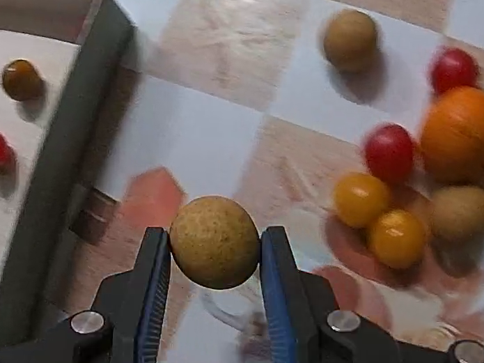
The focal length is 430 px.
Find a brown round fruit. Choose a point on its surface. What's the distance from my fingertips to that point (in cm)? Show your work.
Where the fingertips would meet: at (216, 252), depth ≈ 12.9 cm
Brown round fruit: at (213, 235), depth ≈ 11.3 cm
Ahead = object depth − fingertip depth = 11.3 − 12.9 = -1.6 cm
Right of the fingertips ≈ -0.1 cm
Down from the fingertips ≈ -0.9 cm
Distance = √(ahead² + right² + down²) = √((-1.6)² + (-0.1)² + (-0.9)²) = 1.8 cm
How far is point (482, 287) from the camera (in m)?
0.14
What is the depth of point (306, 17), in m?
0.20
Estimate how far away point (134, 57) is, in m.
0.22
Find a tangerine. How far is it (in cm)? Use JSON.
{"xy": [464, 125], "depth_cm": 13.2}
